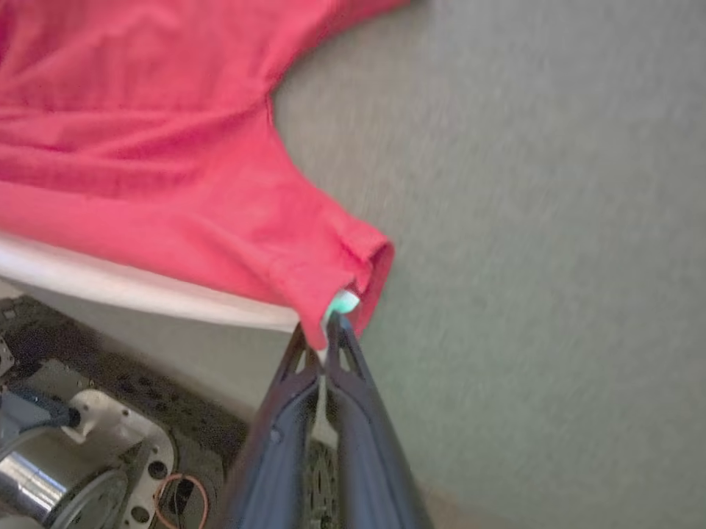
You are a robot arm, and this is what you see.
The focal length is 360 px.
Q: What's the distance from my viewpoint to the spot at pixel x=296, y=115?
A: It's about 0.226 meters away.
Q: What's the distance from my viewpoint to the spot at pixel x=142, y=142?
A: It's about 0.212 meters away.
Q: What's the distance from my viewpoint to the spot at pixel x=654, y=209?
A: It's about 0.192 meters away.
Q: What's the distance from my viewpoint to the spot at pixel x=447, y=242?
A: It's about 0.208 meters away.
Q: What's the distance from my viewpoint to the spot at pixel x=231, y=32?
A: It's about 0.214 meters away.
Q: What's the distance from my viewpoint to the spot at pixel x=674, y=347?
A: It's about 0.186 meters away.
